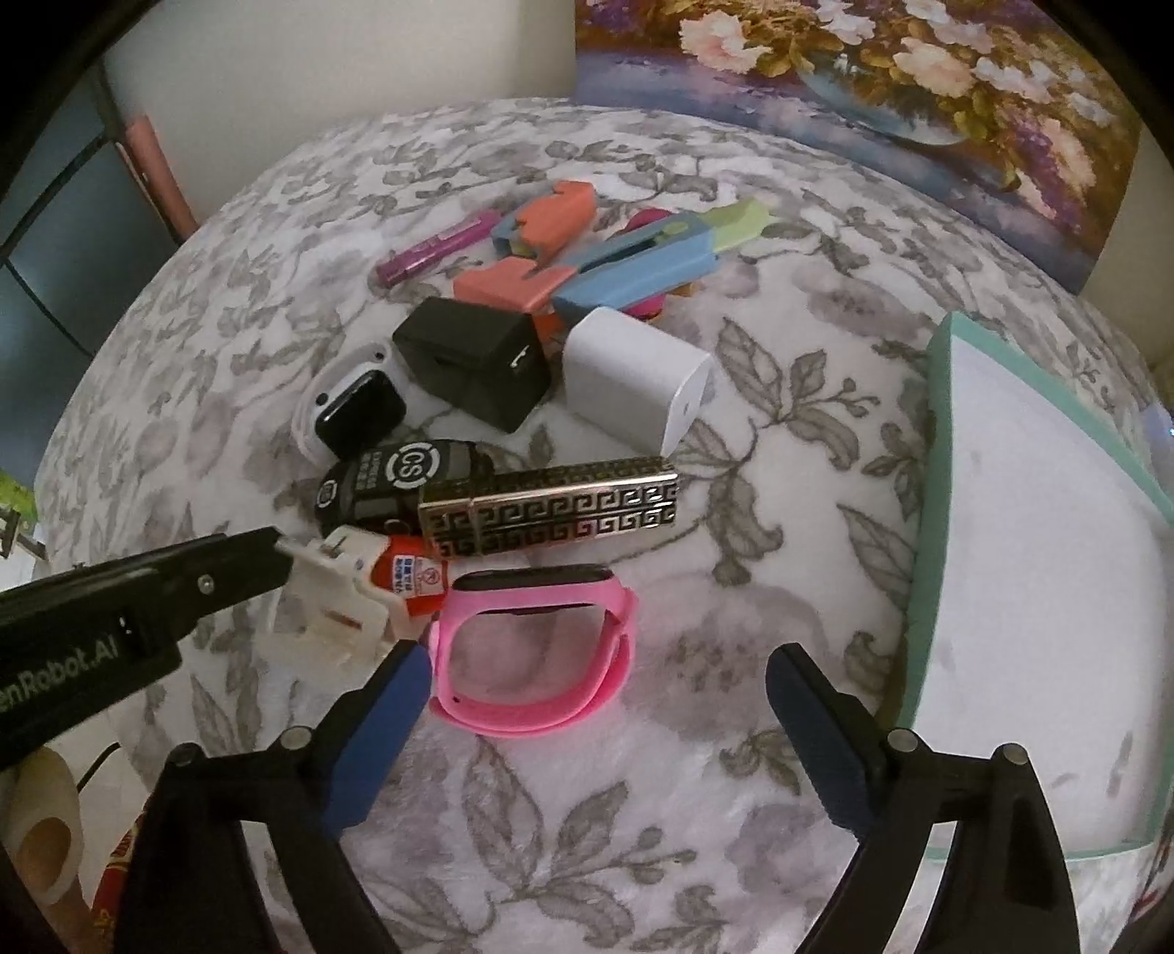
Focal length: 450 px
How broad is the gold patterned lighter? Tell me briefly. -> The gold patterned lighter: about 2.3 cm.
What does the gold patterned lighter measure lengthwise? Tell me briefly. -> Around 7.9 cm, longest side.
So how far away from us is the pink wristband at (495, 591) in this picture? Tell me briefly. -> I'd estimate 11.6 cm.
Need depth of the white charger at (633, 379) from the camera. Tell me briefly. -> It's about 13.3 cm away.
